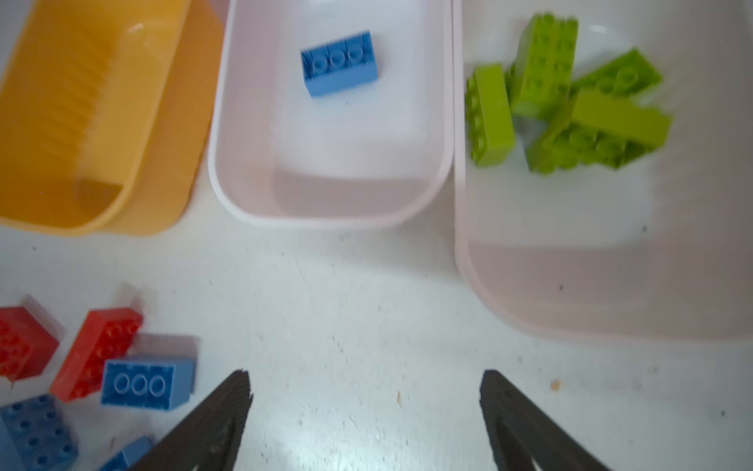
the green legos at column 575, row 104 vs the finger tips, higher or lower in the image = higher
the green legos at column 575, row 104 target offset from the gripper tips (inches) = right: 4.9, up: 3.2 and forward: 4.1
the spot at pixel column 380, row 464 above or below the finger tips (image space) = below
